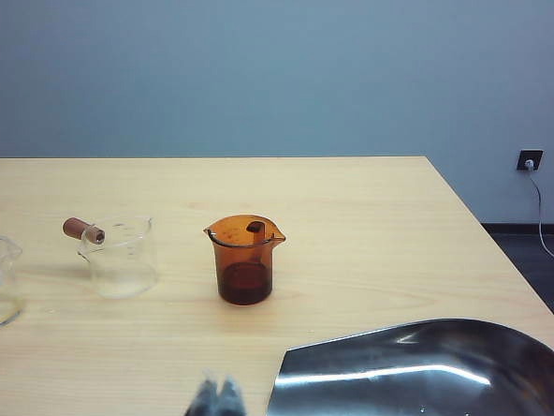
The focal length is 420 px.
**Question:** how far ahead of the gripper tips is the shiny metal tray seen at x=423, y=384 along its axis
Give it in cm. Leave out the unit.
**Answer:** 10.9

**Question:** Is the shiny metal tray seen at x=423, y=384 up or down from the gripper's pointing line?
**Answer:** down

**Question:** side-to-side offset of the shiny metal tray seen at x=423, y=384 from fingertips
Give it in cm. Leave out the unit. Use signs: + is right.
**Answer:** 10.5

